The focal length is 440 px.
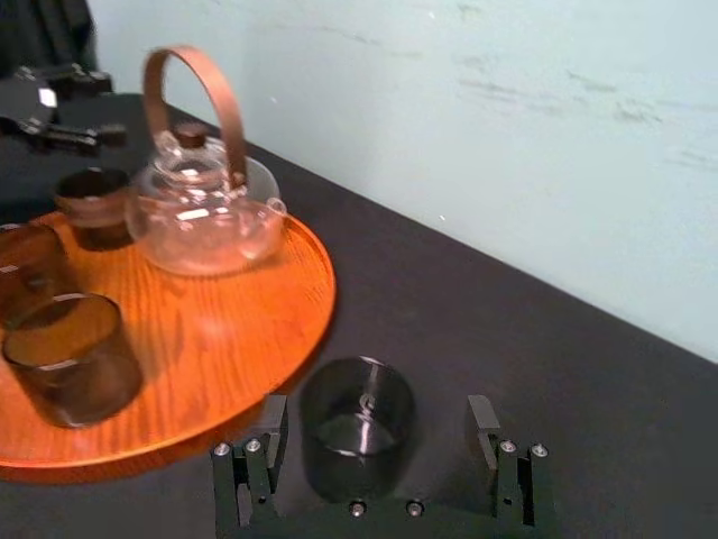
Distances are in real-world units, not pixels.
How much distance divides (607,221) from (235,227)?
321 millimetres

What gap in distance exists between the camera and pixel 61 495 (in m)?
0.25

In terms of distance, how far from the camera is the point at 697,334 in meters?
0.37

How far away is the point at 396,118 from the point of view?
48.4 centimetres

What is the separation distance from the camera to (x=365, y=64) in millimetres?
482

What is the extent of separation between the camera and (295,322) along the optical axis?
0.36 metres

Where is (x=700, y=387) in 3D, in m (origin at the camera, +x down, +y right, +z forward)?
(0.086, 0.260, 0.336)

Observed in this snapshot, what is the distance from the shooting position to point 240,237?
0.38 meters

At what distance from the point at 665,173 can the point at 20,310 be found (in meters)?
0.50

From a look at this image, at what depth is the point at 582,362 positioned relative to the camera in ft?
1.15

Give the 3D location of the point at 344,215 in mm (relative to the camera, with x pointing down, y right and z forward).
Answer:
(-72, -20, 517)

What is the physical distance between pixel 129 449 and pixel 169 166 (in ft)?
0.76

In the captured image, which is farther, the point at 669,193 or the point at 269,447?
the point at 669,193

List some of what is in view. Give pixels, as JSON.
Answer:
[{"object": "glass", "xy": [357, 425]}]

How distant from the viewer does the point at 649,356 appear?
36.1 centimetres

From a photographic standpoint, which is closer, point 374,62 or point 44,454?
point 44,454

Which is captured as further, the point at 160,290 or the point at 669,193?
the point at 160,290

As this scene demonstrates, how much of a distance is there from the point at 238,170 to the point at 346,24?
238 millimetres
